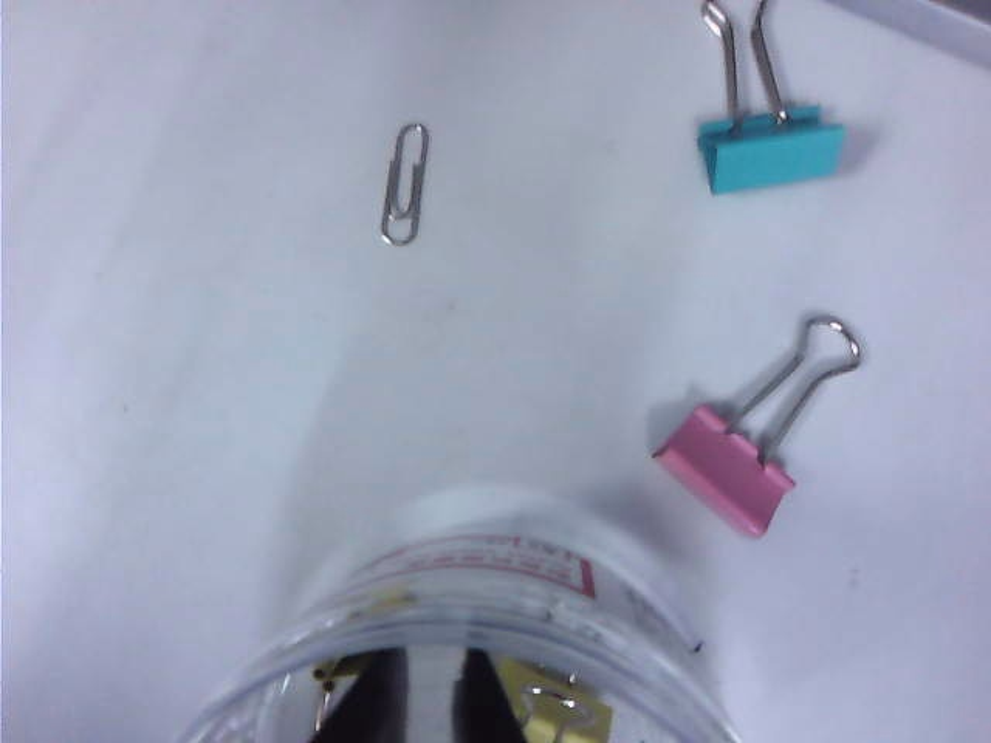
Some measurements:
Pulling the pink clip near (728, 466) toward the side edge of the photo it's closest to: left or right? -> right
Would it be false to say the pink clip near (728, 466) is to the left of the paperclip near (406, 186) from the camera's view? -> yes
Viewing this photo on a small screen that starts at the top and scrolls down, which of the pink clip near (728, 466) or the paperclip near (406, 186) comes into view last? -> the pink clip
